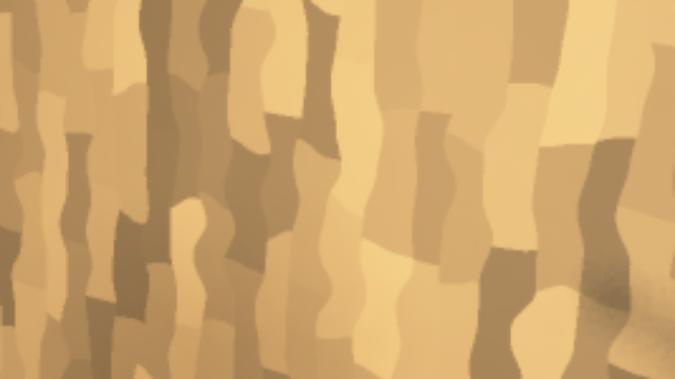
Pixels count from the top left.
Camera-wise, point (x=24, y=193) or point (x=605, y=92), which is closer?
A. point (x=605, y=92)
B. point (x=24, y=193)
A
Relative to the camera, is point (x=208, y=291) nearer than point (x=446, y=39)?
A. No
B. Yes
A
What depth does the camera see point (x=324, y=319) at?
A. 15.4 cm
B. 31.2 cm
B
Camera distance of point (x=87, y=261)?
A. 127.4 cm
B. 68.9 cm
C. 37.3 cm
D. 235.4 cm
C
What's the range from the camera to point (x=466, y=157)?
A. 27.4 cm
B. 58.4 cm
A
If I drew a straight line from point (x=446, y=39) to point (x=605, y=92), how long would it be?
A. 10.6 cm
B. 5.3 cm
B
